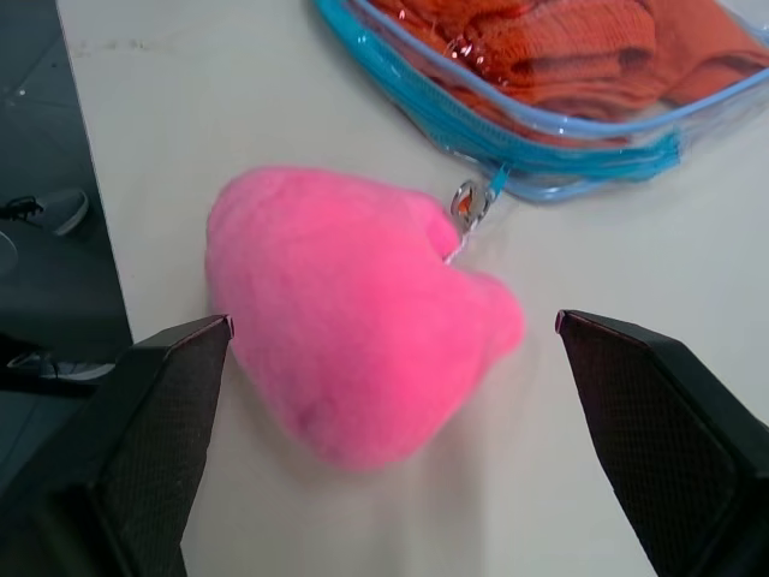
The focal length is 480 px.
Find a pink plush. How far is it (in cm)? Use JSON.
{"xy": [359, 317], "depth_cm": 10.9}
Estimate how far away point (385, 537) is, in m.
0.143
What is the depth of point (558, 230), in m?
0.195
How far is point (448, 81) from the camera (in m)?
0.190
